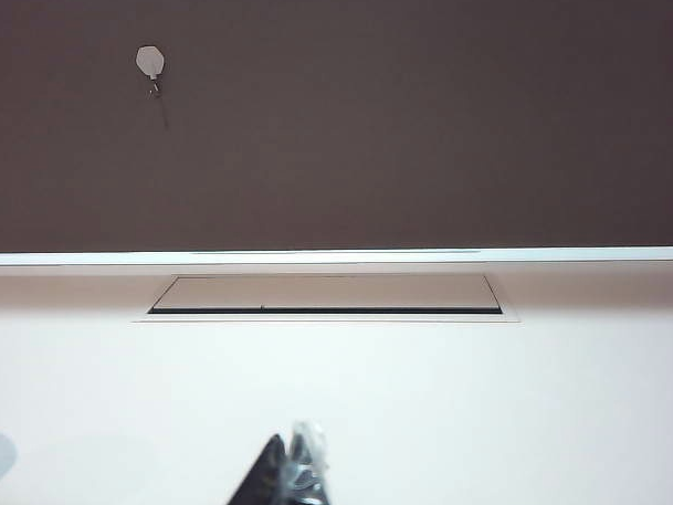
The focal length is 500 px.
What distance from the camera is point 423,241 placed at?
0.614m

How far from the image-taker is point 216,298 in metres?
0.559

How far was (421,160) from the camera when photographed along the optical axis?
57.4 cm

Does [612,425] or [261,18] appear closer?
[612,425]

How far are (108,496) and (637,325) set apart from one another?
1.497ft

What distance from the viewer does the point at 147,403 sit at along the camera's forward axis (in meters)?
0.394

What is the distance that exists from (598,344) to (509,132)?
24.3cm

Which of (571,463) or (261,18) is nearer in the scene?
(571,463)

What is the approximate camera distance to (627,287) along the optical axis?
544 mm

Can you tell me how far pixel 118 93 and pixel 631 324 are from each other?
0.583 meters

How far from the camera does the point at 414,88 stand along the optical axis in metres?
0.543

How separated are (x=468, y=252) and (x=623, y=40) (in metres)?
0.274

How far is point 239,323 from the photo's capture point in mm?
507

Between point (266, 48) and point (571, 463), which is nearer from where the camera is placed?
point (571, 463)

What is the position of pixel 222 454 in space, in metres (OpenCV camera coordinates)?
(-0.077, 0.136, 0.341)

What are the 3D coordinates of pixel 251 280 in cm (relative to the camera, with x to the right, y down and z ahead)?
(-10.2, 3.3, 59.9)

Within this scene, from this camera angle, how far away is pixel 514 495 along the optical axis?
30.0 cm
